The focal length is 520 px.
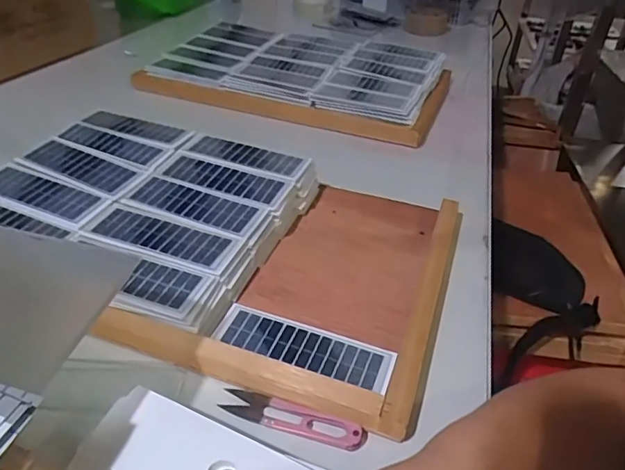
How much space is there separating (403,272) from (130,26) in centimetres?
101.2

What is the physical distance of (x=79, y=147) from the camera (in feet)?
1.840

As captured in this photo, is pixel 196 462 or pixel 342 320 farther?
pixel 342 320

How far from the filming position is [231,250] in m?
0.461

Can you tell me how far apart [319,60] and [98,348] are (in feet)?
2.052

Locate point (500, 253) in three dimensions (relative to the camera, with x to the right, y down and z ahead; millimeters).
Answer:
(292, 29, 801)

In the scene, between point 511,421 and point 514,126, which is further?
point 514,126

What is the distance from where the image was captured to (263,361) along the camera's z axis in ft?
1.251

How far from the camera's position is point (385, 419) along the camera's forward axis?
1.144 feet

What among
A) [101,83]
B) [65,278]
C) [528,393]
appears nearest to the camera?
[528,393]

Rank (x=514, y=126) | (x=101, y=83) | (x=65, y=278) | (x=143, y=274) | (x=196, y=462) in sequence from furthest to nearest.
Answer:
(x=514, y=126), (x=101, y=83), (x=143, y=274), (x=65, y=278), (x=196, y=462)

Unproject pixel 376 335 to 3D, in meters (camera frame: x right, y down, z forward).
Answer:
(0.053, 0.084, 0.430)

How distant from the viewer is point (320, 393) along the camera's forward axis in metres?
0.361

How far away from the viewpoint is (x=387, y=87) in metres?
0.803

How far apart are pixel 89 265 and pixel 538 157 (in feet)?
4.410

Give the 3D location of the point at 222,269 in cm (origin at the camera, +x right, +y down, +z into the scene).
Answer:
(-7.8, 3.0, 44.6)

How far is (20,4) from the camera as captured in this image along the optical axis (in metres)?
0.817

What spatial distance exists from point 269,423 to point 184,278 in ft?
0.456

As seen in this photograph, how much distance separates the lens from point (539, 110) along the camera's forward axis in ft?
5.454

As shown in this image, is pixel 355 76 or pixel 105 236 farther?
pixel 355 76

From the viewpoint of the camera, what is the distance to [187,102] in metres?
0.833

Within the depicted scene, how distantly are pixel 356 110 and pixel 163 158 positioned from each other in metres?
0.310

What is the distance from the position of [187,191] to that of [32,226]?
0.144 meters
